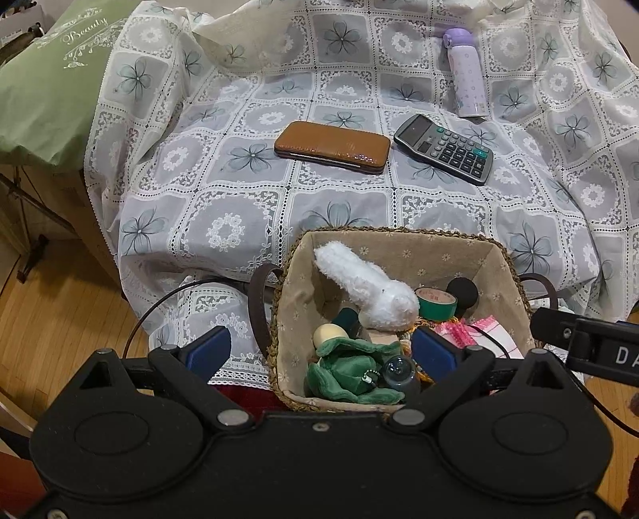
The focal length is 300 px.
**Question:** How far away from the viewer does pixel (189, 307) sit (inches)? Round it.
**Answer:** 13 inches.

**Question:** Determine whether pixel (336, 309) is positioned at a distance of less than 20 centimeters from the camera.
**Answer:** No.

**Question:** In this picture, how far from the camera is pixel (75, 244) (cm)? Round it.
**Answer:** 107 centimeters.

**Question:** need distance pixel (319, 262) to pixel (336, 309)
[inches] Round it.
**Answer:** 3 inches.

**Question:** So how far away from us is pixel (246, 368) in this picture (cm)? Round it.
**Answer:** 27 centimeters.

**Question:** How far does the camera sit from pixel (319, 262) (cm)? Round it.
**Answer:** 28 centimeters.

